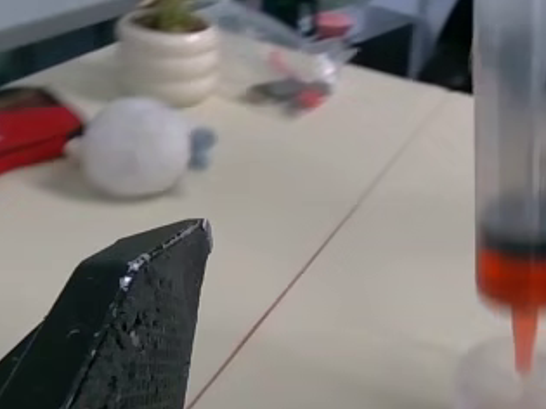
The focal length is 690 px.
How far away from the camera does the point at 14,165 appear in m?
0.56

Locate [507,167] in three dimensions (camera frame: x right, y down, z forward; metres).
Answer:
(0.075, -0.012, 0.212)

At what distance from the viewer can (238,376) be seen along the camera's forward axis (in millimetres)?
387

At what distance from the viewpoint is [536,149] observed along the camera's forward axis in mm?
206

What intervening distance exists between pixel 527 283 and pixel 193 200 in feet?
1.15

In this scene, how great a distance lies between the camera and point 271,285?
46.0cm

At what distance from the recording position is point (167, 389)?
8.4cm

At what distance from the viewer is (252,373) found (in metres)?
0.39

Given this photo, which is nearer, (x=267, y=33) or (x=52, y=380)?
(x=52, y=380)

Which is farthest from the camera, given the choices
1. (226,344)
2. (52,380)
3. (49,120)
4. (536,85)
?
(49,120)

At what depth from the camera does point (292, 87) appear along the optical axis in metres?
0.73

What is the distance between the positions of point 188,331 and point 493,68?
14.6cm

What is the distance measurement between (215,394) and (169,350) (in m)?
0.30

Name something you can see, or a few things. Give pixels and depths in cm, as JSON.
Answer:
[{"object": "syringe", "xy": [541, 89], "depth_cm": 19.7}]

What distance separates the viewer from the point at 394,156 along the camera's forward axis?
0.64m

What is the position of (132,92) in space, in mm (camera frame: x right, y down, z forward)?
(-135, -110, 686)

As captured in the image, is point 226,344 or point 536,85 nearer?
point 536,85

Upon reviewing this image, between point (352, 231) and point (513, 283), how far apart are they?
0.973ft
